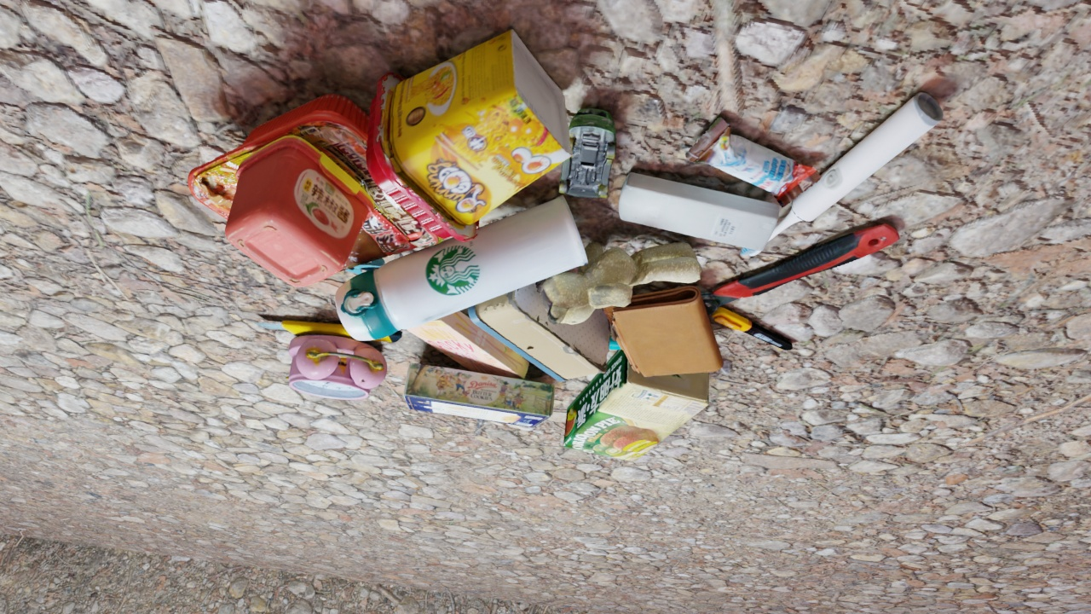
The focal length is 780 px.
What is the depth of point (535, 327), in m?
0.784
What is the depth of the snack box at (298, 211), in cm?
58.6
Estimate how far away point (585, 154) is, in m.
0.622
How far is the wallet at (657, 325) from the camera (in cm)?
85.2
